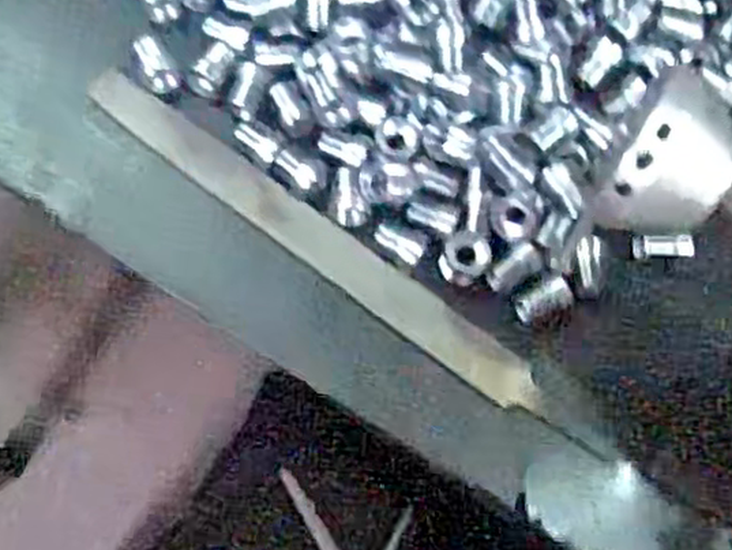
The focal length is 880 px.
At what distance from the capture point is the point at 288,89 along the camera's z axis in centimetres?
42.6

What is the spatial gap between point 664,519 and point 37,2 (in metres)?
0.397

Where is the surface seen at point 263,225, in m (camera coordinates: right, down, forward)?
(-0.051, -0.025, 0.431)

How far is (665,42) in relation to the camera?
1.444 ft

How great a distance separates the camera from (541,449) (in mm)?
409

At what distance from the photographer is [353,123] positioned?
1.389ft

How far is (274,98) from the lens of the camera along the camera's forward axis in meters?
0.426

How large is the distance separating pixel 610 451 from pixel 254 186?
0.209 metres

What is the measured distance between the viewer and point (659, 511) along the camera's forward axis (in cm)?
41.4

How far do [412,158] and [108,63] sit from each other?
0.523ft

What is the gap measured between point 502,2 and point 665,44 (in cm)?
8.5

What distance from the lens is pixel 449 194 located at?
41.8cm

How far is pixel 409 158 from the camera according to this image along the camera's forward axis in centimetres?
42.4

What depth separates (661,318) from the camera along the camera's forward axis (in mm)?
427

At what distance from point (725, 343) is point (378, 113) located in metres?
0.198

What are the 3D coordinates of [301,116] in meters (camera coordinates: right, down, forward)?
(-0.032, -0.077, 0.424)

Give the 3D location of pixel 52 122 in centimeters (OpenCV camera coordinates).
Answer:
(-15.6, -7.6, 42.7)

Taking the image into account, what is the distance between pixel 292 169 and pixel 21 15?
0.168 metres
